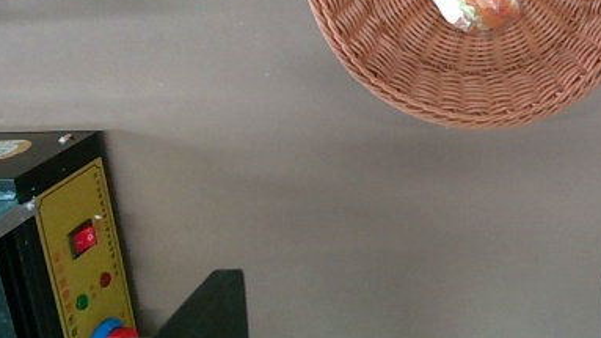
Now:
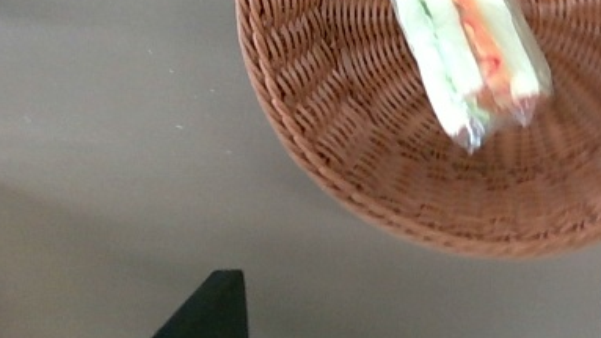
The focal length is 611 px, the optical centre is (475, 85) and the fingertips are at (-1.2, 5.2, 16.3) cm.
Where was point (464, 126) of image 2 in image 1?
[460, 17]
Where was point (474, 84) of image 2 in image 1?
out of view
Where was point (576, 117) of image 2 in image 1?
[542, 24]
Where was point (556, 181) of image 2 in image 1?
[535, 71]
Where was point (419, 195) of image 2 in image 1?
[441, 93]
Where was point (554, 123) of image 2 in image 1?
[527, 31]
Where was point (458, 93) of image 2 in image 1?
out of view
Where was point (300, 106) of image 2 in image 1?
[352, 39]
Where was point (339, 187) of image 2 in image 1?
[385, 91]
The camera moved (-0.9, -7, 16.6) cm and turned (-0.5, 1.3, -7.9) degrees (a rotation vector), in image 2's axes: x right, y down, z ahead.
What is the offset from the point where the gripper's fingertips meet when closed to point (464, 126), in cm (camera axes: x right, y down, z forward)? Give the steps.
Match in image 1: (460, 17)
Lens distortion: small
Without the rotation = (460, 17) rotated by (0.5, -1.3, 7.9) degrees = (456, 9)
Parallax in y = 9 - 126 = -117 px
Pixels from centre = 9 - 85 = -76 px
Depth = (focal length * move down - pixels from centre * move ahead) / parallax = (611 * (-7) - (-76) * 16.6) / (-117) = (-4277 - (-1261.6)) / (-117) = -3015.4 / (-117) = 25.8 cm
Right of the camera = (x - centre x) * depth / focal length = (464 - 475) * 25.8 / 611 = -0.5 cm
Down from the camera = (y - centre y) * depth / focal length = (126 - 85) * 25.8 / 611 = 1.7 cm
From the fingertips = (right, down, depth) - fingertips = (-0.5, 1.7, 25.8) - (-1.2, 5.2, 16.3) = (0.7, -3.5, 9.5) cm
Between the fingers? no
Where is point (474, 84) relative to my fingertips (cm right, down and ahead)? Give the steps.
Match in image 1: out of view, so can't triangulate
Estimated depth ≈ 26.3 cm
Right of the camera = (x - centre x) * depth / focal length = (474 - 475) * 26.3 / 611 = 0.0 cm
Down from the camera = (y - centre y) * depth / focal length = (84 - 85) * 26.3 / 611 = 0.0 cm
From the fingertips = (right, down, depth) - fingertips = (0.0, 0.0, 26.3) - (-1.2, 5.2, 16.3) = (1.2, -5.2, 10.0) cm
Between the fingers? no
